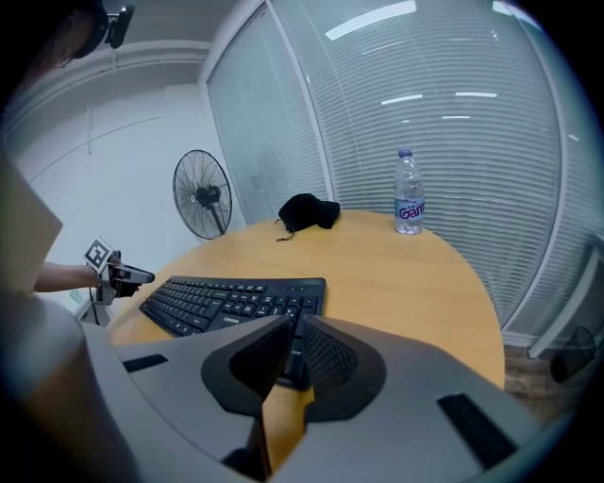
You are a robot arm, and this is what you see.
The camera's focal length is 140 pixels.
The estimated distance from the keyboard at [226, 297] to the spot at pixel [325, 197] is 71 centimeters.
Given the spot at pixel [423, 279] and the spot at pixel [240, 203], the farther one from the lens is the spot at pixel [240, 203].
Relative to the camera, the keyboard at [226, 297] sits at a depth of 20 centimeters.
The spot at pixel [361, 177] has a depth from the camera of 60 centimeters.
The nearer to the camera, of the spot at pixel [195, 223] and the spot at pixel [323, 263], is the spot at pixel [323, 263].
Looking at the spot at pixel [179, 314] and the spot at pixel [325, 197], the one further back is the spot at pixel [325, 197].
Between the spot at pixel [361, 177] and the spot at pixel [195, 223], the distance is 142 centimeters.
